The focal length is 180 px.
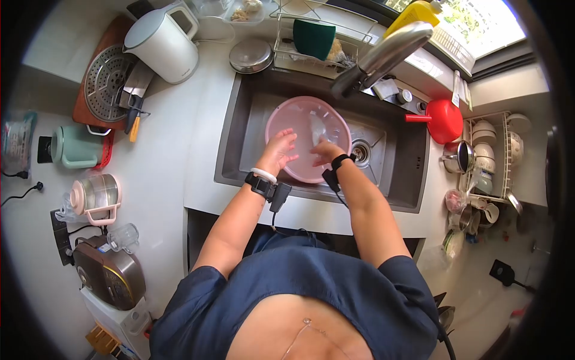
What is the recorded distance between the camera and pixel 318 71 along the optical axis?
1.584 feet

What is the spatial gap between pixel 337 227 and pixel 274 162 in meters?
0.290

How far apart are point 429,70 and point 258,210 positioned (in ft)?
3.039

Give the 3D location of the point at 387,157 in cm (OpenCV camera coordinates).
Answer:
(49.1, -7.9, 74.4)

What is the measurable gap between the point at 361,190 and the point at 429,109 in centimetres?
51.0

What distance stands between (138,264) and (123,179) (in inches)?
13.36

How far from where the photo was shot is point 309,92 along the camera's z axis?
61.9cm

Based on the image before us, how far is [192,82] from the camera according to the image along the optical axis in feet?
1.647

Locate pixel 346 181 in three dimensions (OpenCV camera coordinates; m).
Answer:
(0.161, 0.017, 0.428)

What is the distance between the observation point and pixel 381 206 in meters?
0.316

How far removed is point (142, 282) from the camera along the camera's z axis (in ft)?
1.556

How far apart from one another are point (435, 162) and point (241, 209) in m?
0.740

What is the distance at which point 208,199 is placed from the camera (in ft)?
1.740

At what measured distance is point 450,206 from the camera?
0.521 metres

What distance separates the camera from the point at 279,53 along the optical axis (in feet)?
1.505

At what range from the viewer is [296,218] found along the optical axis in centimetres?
54.1

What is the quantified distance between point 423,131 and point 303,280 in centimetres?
70.7

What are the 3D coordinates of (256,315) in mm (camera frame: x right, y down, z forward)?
(-28, 162, 165)
